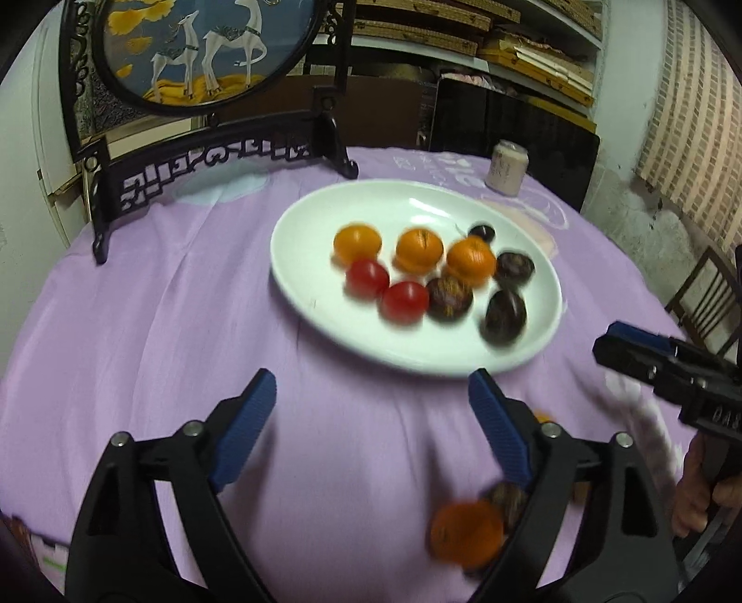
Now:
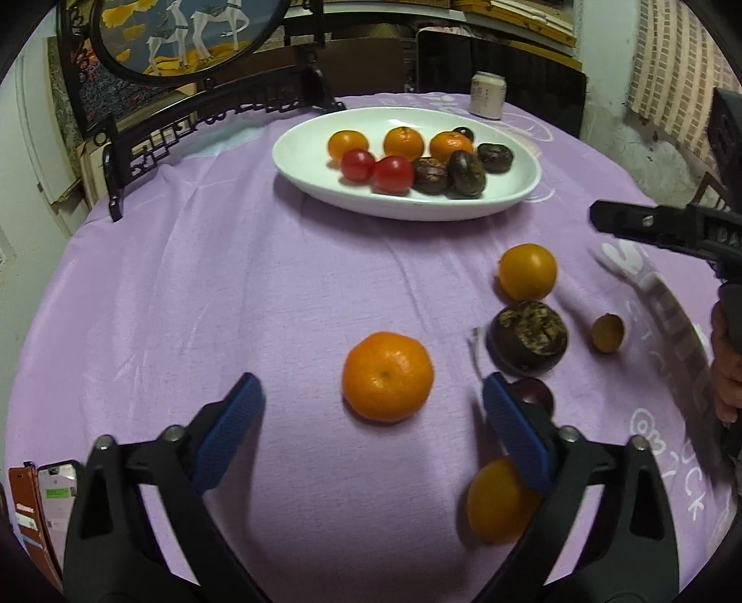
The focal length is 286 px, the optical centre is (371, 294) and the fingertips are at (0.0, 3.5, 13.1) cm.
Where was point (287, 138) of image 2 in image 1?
[289, 218]
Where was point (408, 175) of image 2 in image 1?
[423, 306]
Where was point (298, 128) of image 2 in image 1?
[303, 202]
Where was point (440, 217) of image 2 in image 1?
[450, 371]
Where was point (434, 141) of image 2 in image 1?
[454, 249]
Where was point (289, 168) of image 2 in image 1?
[288, 270]
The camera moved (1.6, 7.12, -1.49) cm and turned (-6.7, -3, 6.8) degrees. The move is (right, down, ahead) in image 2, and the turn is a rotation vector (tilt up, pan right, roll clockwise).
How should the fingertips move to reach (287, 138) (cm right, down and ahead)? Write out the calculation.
In image 1: (289, 218)
Lens distortion: too large to triangulate
Depth ≈ 24.8 cm
Right of the camera ≈ -8.4 cm
Down from the camera ≈ -15.6 cm
From the fingertips = (right, down, depth) - fingertips = (-8.4, -15.6, 24.8) - (0.0, 3.5, 13.1) = (-8.4, -19.1, 11.7) cm
Would the fingertips close on that exact spot? no
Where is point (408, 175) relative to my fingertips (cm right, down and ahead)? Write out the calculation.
In image 1: (423, 306)
Lens distortion: too large to triangulate
Depth ≈ 20.3 cm
Right of the camera ≈ 2.8 cm
Down from the camera ≈ -9.0 cm
From the fingertips = (right, down, depth) - fingertips = (2.8, -9.0, 20.3) - (0.0, 3.5, 13.1) = (2.8, -12.5, 7.2) cm
Would the fingertips close on that exact spot? no
